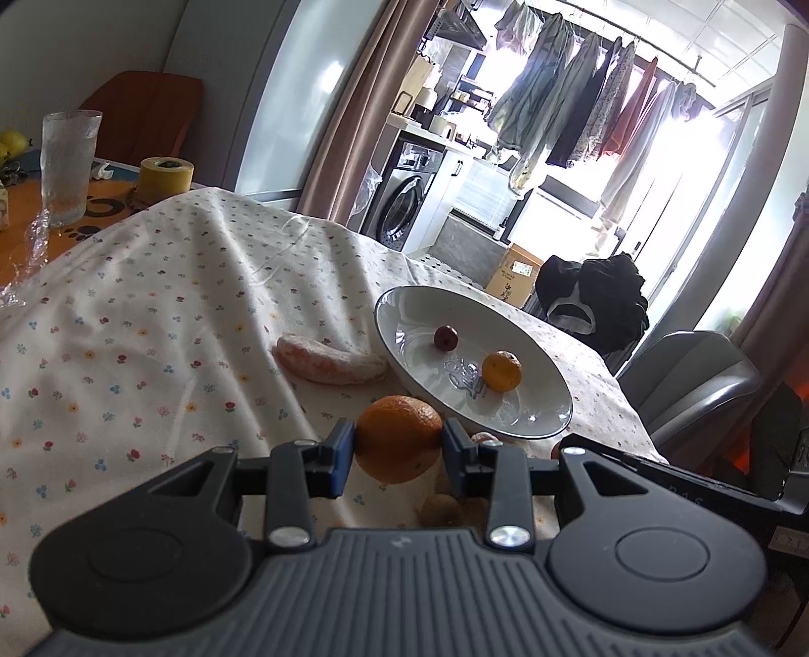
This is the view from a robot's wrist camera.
Which appears later when sweeping across the photo from right to left, the orange located at <501, 370> or the yellow tape roll located at <164, 179>?
Answer:
the yellow tape roll
If I'm looking into the lens and want the yellow tape roll located at <164, 179> moved next to the small dark red fruit located at <445, 338>, do I move it to my left or right?
Answer:
left
